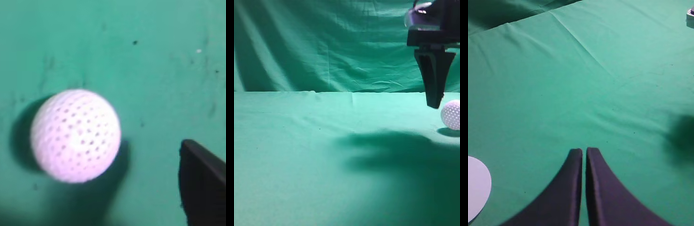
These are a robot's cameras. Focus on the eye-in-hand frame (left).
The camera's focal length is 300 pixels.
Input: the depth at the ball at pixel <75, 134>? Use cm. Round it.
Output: 13
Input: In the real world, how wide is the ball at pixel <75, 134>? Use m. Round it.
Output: 0.04
